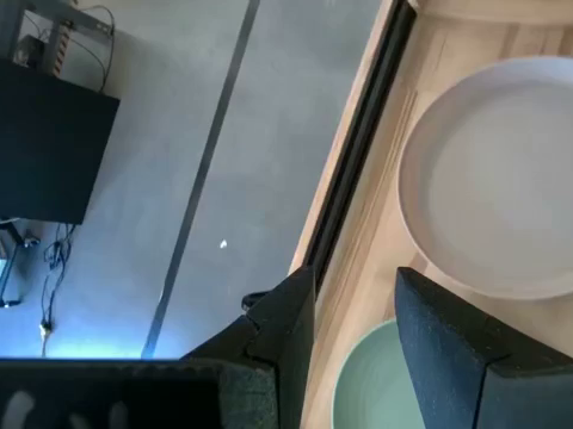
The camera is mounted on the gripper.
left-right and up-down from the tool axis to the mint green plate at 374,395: 34 mm right, then 217 mm down
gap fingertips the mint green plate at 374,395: 283 mm
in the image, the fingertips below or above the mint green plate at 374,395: above
